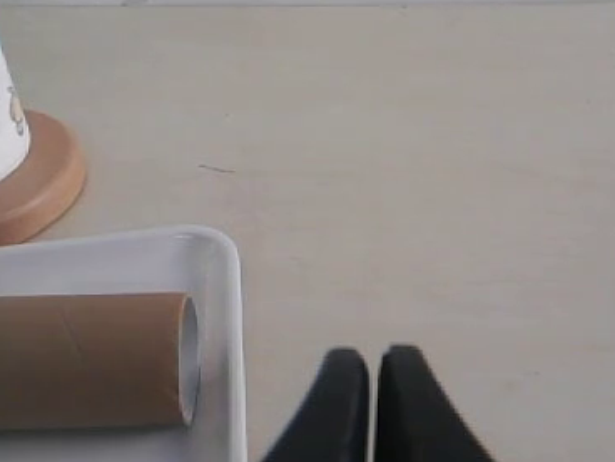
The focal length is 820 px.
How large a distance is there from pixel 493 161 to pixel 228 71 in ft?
0.675

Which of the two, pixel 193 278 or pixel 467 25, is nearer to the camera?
pixel 193 278

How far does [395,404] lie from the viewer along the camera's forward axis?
0.099m

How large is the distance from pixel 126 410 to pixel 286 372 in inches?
2.56

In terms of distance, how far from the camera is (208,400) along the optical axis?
0.333 meters

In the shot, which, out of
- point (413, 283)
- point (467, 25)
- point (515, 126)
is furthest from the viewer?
point (467, 25)

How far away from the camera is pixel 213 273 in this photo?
0.393 metres

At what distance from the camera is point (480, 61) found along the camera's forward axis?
0.559 metres

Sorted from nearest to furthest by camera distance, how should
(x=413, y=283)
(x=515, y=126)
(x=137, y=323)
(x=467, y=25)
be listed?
(x=137, y=323)
(x=413, y=283)
(x=515, y=126)
(x=467, y=25)

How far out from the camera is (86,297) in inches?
12.60

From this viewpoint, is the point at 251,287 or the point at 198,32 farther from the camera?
the point at 198,32

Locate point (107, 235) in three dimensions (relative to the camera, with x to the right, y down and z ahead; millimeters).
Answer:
(-96, 2, 412)

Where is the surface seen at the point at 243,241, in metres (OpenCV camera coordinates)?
(-0.032, 0.005, 0.413)

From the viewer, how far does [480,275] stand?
381mm

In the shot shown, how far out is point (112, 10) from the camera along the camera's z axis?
2.183ft

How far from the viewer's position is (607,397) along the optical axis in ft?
1.046

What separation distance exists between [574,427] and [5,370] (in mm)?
209

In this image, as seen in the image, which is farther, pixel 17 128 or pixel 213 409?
pixel 17 128

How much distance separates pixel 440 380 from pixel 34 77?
0.375 metres

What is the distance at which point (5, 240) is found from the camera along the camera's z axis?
16.35 inches

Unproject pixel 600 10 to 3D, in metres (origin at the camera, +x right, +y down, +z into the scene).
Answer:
(0.227, -0.170, 0.615)

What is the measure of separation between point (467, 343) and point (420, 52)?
287 millimetres

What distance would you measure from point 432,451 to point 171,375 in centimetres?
23.2
